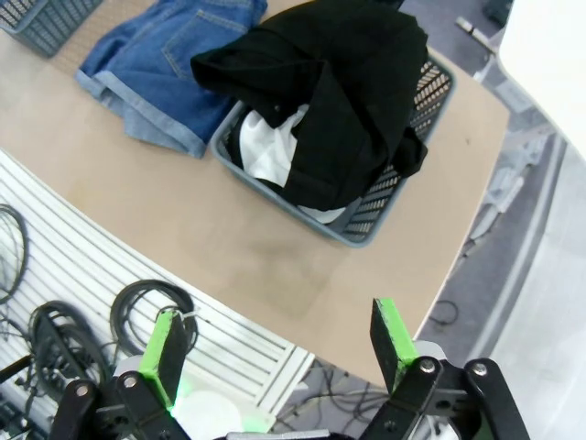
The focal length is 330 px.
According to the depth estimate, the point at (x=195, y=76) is 38.8 centimetres from the camera.
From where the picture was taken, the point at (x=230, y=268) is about 48.8 centimetres away.
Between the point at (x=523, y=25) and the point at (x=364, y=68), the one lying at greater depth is the point at (x=523, y=25).
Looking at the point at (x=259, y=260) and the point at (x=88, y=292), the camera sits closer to the point at (x=259, y=260).
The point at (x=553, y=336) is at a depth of 107.9 centimetres.
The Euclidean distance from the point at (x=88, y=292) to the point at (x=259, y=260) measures 39.7 centimetres.
